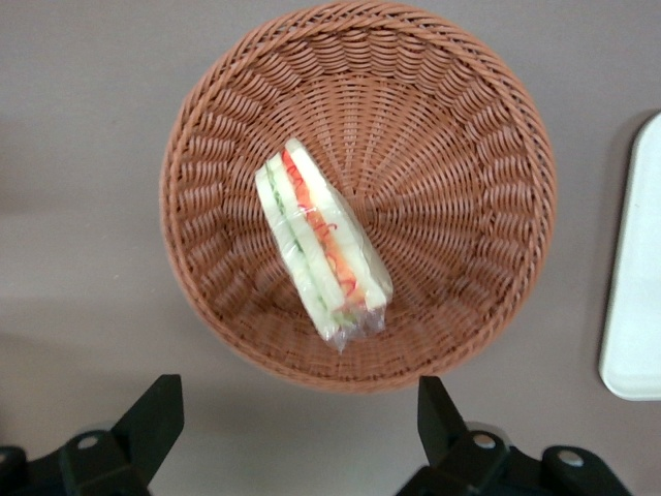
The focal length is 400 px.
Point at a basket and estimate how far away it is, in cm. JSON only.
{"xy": [465, 134], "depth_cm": 31.6}
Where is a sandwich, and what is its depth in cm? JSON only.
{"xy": [321, 248], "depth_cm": 25.8}
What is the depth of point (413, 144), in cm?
31.9
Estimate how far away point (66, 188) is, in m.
0.353
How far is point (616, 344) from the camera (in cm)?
37.4
